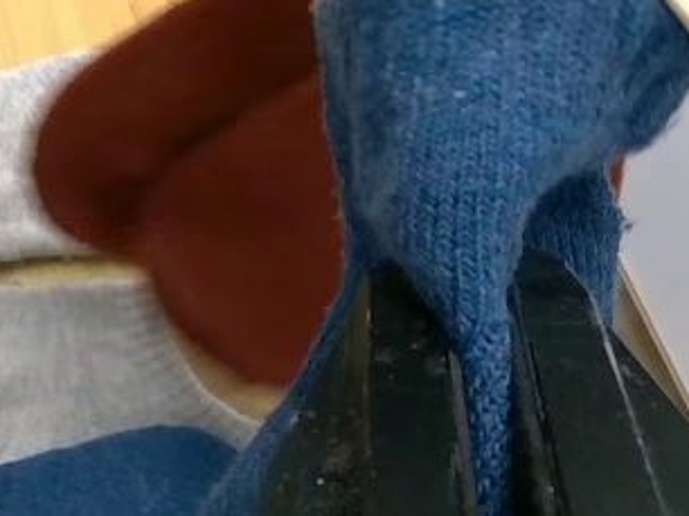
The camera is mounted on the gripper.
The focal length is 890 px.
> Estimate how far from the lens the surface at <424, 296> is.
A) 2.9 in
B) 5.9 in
A
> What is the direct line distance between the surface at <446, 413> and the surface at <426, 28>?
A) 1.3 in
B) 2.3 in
A
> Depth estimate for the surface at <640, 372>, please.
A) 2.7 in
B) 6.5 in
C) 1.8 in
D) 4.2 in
A
